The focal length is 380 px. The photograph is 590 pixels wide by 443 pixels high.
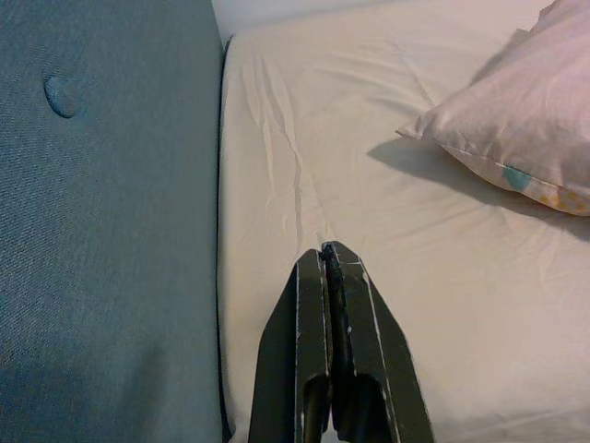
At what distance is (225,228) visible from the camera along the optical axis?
51.5 cm

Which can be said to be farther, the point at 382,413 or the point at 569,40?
the point at 569,40

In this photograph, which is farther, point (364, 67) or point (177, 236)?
point (364, 67)

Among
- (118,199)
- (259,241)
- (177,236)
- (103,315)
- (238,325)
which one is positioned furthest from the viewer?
(259,241)

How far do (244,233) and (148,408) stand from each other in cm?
27.7

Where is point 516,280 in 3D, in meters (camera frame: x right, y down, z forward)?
(0.253, 0.070, 0.433)

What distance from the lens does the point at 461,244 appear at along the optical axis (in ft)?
1.536

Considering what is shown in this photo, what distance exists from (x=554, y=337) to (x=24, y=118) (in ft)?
1.601

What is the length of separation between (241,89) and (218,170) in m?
0.209

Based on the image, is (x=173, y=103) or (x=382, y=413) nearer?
(x=382, y=413)

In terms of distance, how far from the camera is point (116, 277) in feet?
0.784

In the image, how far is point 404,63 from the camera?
71.1cm

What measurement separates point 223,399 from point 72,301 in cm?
26.7

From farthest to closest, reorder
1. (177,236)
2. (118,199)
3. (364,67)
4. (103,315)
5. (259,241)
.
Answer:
(364,67)
(259,241)
(177,236)
(118,199)
(103,315)

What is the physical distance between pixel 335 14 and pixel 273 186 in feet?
1.751

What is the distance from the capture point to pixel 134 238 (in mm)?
270

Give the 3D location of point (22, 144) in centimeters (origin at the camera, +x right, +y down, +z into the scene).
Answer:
(-12.6, -3.5, 17.1)

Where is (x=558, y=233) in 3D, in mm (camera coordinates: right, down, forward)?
(314, 17, 453)

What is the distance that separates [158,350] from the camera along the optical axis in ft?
0.928

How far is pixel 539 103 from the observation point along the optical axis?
0.419 metres

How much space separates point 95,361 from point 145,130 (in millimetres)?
190

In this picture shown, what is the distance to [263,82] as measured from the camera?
0.729 metres

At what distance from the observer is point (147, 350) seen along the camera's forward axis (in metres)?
0.266
